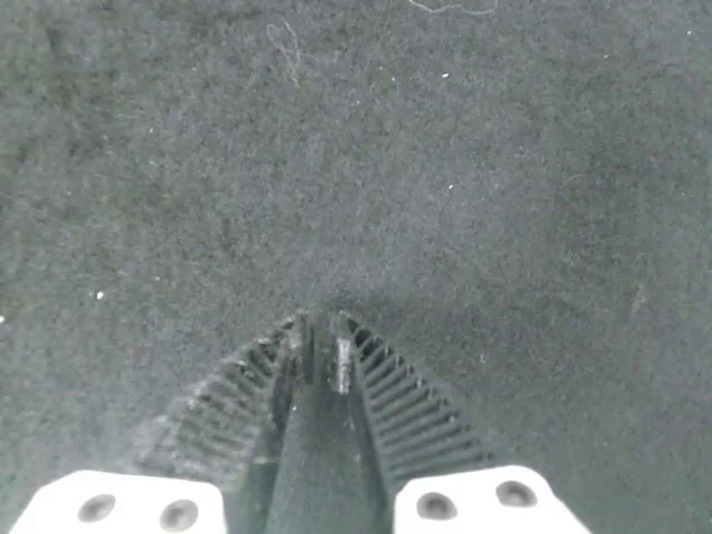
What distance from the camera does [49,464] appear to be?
14.1cm

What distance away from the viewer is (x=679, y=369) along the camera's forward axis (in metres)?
0.159

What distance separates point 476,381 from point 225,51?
4.91 inches

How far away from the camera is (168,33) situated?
0.151 metres

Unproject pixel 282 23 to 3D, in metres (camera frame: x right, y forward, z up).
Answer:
(-0.021, 0.154, 0.073)

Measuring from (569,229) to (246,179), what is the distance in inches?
3.98

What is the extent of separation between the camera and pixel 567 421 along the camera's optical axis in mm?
155

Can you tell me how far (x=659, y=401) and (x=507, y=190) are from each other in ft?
0.265

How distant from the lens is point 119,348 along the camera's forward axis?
0.144 meters

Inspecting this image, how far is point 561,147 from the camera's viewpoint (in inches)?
6.30

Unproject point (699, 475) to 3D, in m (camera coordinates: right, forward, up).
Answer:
(0.110, 0.157, -0.067)

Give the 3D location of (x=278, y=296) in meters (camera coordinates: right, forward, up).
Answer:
(-0.021, 0.149, -0.010)

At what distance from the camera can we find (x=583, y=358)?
157 millimetres

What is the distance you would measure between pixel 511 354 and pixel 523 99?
8.0 centimetres

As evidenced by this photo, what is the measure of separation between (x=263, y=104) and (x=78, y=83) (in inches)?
2.09

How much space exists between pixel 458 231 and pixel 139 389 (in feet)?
0.343

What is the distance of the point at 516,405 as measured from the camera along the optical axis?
15.4 cm

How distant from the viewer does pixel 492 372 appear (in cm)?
15.4
